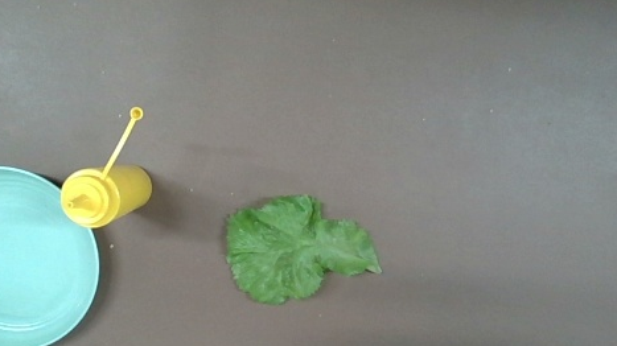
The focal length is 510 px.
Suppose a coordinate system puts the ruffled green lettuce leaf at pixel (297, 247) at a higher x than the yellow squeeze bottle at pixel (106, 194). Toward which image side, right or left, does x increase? right
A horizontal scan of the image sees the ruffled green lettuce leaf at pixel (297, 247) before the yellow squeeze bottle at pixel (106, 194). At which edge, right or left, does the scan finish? left
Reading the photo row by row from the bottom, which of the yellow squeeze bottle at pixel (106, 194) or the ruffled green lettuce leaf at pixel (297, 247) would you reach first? the ruffled green lettuce leaf
